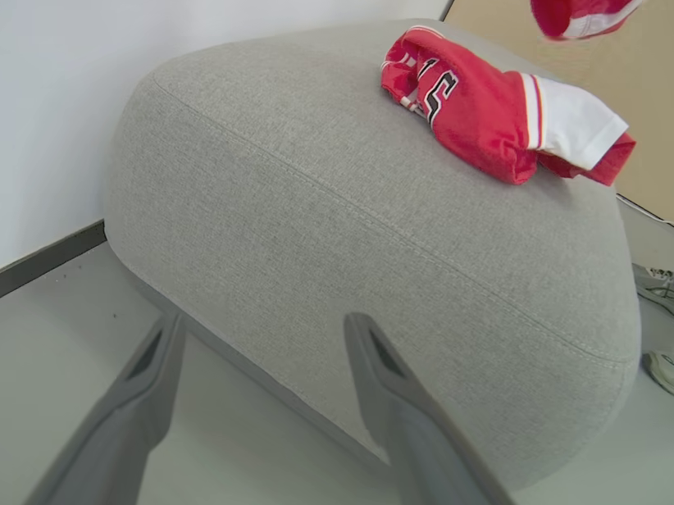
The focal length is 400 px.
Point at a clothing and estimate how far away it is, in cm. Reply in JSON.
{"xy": [513, 120], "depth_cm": 34.3}
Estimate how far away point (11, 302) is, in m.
0.558
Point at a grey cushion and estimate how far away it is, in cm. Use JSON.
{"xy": [298, 214], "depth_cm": 33.9}
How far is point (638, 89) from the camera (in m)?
1.448
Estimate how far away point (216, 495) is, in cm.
46.3
